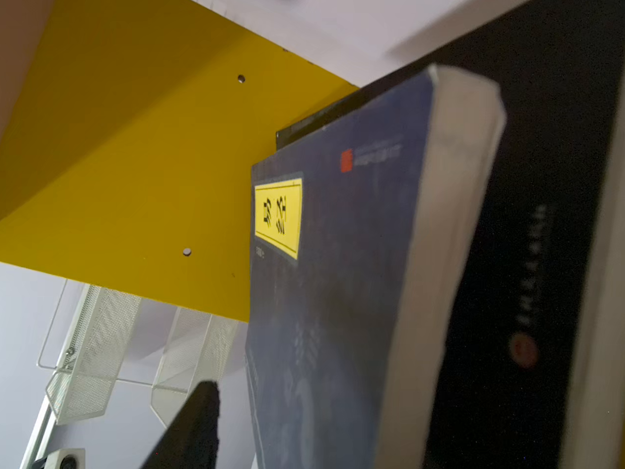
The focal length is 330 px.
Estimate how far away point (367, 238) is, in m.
0.072
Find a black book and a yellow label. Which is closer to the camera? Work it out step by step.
Black book: at (577, 54), depth ~ 7.3 cm
Yellow label: at (285, 231), depth ~ 14.6 cm
Comparison: 7.3 < 14.6
Closer to the camera: black book
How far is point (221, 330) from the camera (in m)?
0.572
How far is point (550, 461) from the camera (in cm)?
6.2
